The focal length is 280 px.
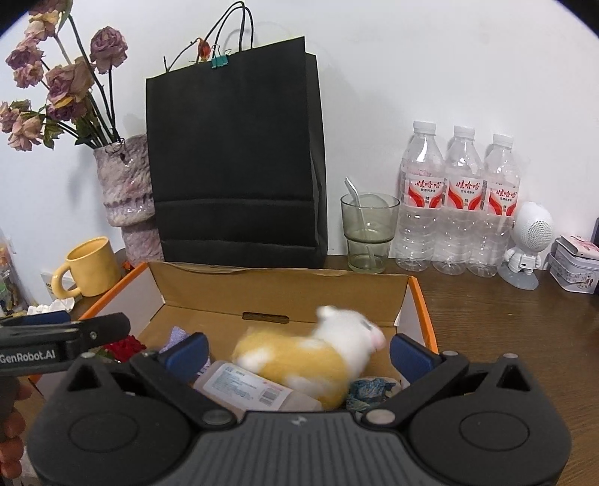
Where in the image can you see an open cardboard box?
(262, 295)

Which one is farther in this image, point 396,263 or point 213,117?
point 396,263

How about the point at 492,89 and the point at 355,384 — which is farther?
the point at 492,89

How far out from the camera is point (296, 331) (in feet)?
1.03

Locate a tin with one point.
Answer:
(577, 269)

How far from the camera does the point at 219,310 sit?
1.132 feet

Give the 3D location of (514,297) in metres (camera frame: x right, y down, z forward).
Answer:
(0.328, 0.043, 0.331)

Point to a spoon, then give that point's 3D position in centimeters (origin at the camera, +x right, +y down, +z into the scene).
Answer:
[352, 189], at (8.3, -12.6, 42.2)

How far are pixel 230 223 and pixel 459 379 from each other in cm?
35.1

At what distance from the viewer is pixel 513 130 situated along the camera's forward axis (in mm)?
302

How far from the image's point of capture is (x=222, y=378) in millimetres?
177

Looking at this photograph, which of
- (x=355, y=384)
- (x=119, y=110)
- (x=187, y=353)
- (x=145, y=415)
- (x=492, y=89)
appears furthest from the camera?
(x=119, y=110)

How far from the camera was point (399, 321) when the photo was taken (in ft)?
0.96

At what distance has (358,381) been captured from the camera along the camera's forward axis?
0.22m

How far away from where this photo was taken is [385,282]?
279 mm

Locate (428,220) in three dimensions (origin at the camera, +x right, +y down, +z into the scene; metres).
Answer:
(0.185, -0.071, 0.368)

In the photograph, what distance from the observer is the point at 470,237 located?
36.8cm

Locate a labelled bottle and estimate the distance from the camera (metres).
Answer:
(255, 389), 0.169 metres

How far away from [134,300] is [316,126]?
31.7 cm

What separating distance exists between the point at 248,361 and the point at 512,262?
1.434ft

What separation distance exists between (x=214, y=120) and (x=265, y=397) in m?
0.33

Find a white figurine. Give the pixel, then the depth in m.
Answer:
(528, 243), 0.325 m
